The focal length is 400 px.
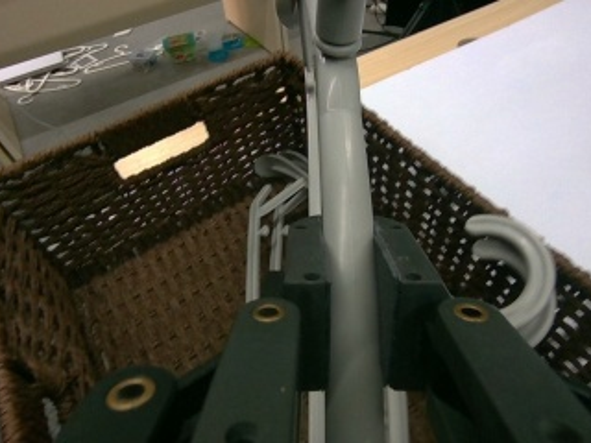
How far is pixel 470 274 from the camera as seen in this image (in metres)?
0.262

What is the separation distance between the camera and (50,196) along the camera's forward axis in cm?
29.7

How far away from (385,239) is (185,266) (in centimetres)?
28.0

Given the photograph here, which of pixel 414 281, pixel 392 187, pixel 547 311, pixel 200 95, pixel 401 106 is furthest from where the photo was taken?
pixel 401 106

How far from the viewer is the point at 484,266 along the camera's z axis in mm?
246

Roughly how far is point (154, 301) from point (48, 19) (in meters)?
1.386

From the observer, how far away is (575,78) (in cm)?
49.5

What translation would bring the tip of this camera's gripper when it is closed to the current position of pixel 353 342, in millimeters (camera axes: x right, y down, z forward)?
(-2, 19, -26)

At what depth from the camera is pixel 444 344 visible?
2.62 inches

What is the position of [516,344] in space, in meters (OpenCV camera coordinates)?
(0.035, 0.019, 0.062)

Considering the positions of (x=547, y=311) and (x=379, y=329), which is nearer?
(x=379, y=329)

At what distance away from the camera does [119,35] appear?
2094mm

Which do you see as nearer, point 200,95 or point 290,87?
point 200,95

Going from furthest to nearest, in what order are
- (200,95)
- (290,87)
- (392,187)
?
(290,87)
(200,95)
(392,187)

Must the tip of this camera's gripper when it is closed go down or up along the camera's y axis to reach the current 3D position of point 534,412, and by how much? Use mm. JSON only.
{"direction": "down", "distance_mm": 17}

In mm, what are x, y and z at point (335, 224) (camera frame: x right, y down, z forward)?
(11, 1, 105)

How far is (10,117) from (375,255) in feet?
6.620

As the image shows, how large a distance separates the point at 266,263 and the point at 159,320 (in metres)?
0.096

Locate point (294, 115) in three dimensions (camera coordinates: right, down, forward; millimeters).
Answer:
(0, -100, 380)

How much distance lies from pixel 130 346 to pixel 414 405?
0.691 ft

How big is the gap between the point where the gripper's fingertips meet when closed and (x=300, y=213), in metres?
0.262

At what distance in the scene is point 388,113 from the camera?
0.476 metres

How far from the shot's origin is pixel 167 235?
14.56 inches

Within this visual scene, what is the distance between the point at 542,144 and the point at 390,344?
1.437 feet

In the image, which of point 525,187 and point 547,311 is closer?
point 547,311

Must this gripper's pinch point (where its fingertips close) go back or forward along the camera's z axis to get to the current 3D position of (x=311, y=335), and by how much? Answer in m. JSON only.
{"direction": "back", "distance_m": 0.034}

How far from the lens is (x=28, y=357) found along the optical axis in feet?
0.709
